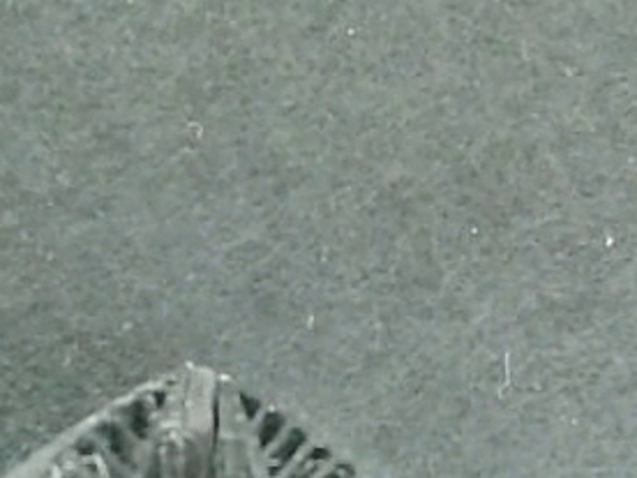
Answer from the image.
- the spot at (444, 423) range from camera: 145 millimeters
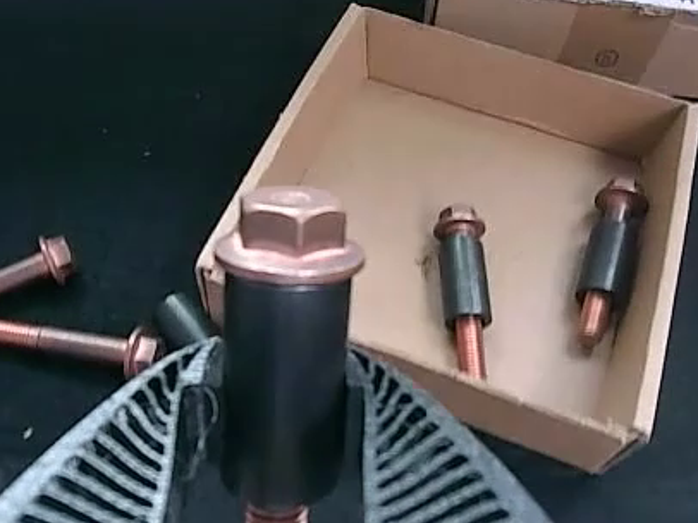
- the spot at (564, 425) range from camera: 259 millimeters
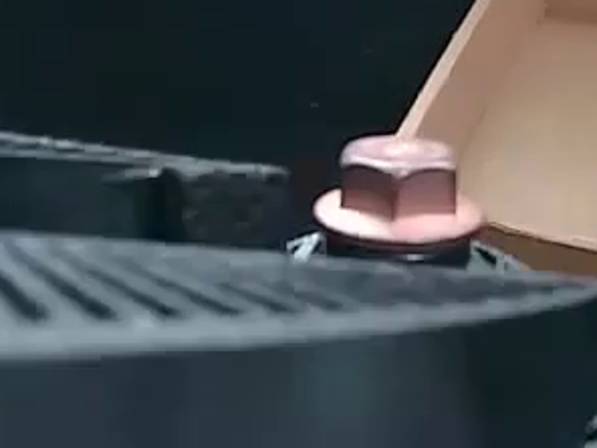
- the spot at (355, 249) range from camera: 114 millimeters
